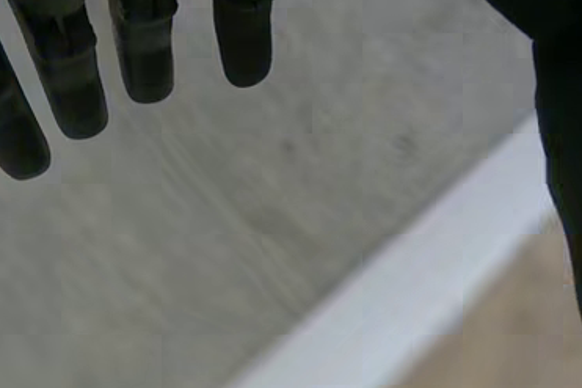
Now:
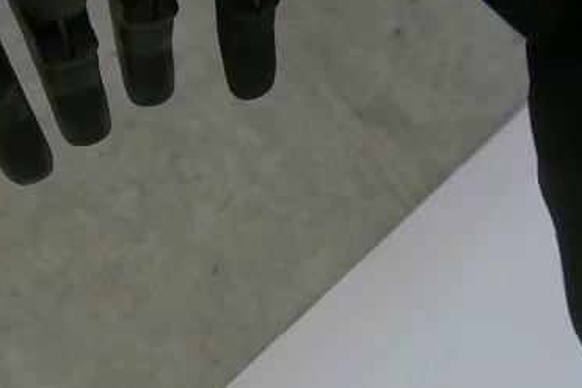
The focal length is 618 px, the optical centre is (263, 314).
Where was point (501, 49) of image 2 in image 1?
[388, 168]
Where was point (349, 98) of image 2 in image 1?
[236, 207]
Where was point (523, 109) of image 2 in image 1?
[416, 223]
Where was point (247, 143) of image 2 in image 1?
[123, 251]
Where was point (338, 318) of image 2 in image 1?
out of view
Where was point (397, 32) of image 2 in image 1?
[286, 143]
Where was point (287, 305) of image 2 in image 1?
out of view
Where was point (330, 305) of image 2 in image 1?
out of view
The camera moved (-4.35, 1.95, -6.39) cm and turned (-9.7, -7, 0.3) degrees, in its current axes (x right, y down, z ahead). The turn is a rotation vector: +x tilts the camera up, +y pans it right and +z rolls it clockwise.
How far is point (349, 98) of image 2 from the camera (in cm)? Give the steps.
Same point in image 1: (236, 207)
Lens distortion: small
Corrected for the turn = (236, 207) rotated by (9.7, 7, -0.3) degrees = (311, 94)
Shift in x = 311 - 349 = -38 px
Pixels from centre = 311 - 263 = 48 px
Depth = (focal length · move right - pixels from centre · move ahead) / shift = (618 · (-4.35) - 48 · (-6.39)) / (-38) = (-2688.3 - (-306.72)) / (-38) = -2381.58 / (-38) = 62.7 cm
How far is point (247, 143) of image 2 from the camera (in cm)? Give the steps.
Same point in image 1: (123, 251)
Lens distortion: small
Corrected for the turn = (123, 251) rotated by (9.7, 7, -0.3) degrees = (197, 145)
Shift in x = 197 - 247 = -50 px
Pixels from centre = 197 - 263 = -66 px
Depth = (focal length · move right - pixels from centre · move ahead) / shift = (618 · (-4.35) - (-66) · (-6.39)) / (-50) = (-2688.3 - 421.74) / (-50) = -3110.04 / (-50) = 62.2 cm
